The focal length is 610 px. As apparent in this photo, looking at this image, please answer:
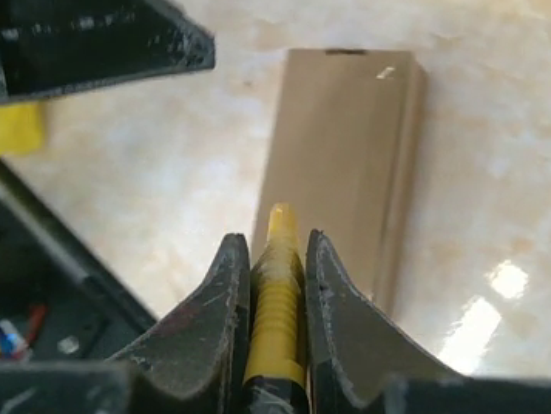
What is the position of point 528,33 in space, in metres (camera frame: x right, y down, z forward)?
(0.177, -0.121, 0.406)

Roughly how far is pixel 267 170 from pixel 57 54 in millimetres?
220

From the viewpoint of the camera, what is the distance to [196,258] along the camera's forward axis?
0.497 meters

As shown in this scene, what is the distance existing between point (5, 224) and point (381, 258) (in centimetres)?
39.2

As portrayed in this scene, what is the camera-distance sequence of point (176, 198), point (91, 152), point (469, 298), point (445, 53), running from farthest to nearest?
point (91, 152), point (176, 198), point (445, 53), point (469, 298)

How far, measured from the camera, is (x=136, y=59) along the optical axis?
0.226 metres

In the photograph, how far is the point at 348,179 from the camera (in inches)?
15.45

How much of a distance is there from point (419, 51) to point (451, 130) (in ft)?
0.220

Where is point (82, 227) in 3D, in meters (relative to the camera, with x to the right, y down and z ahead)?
(-0.174, 0.018, 0.556)

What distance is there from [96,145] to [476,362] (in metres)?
0.378

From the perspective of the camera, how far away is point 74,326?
1.751 feet

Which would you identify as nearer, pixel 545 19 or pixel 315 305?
pixel 315 305

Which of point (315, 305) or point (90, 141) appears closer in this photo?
point (315, 305)

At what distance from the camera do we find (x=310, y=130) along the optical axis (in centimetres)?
41.0

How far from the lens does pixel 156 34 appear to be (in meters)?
0.225

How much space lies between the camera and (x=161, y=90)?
54.4 centimetres

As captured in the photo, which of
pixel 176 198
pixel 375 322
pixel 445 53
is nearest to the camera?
pixel 375 322

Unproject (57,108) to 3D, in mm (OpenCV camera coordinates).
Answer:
(-213, -97, 597)

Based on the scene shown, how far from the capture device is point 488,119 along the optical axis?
41.0 centimetres

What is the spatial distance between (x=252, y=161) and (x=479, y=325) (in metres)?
0.212

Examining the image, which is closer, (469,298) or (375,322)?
(375,322)

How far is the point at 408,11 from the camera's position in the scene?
44.9 cm

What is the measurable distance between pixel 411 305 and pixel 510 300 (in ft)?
0.212
